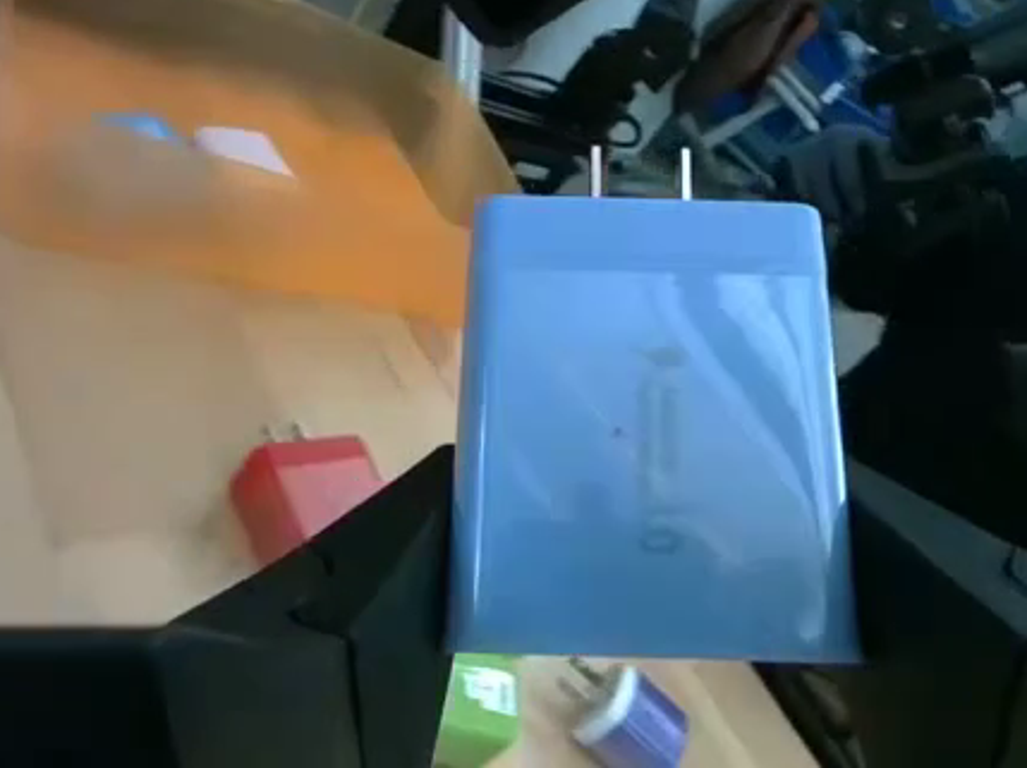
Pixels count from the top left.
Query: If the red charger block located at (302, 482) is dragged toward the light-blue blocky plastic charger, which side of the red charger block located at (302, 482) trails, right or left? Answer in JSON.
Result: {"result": "left"}
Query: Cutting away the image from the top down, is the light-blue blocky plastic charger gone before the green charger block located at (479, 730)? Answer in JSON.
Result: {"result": "yes"}
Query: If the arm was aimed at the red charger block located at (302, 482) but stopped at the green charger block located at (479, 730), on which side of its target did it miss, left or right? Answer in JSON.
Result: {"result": "right"}
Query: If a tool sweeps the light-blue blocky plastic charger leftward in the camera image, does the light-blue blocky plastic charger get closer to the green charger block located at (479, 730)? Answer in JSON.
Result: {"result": "yes"}
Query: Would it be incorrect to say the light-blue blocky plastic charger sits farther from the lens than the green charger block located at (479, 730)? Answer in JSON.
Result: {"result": "yes"}
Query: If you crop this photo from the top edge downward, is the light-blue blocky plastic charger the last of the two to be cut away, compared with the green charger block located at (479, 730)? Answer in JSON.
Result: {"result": "no"}
